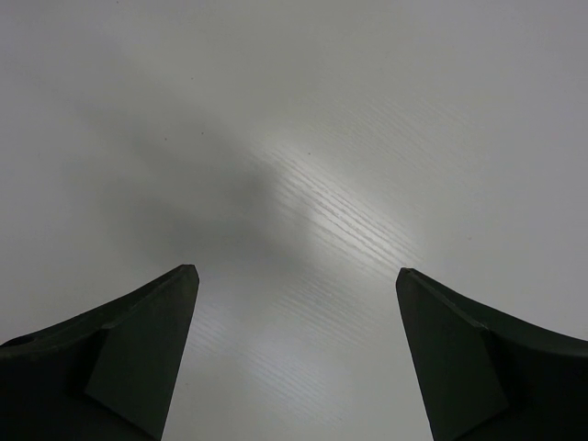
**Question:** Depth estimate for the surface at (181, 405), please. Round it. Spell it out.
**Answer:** twelve inches

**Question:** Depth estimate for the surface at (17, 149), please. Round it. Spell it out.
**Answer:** ten inches

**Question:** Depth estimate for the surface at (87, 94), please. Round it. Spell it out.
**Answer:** ten inches

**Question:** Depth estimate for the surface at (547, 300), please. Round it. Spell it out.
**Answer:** thirteen inches

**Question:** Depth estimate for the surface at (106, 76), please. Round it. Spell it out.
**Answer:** ten inches

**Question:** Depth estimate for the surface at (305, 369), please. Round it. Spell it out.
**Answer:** twelve inches

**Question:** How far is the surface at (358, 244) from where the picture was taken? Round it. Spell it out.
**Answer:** twelve inches

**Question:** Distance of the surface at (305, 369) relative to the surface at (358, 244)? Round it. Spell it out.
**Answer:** five inches

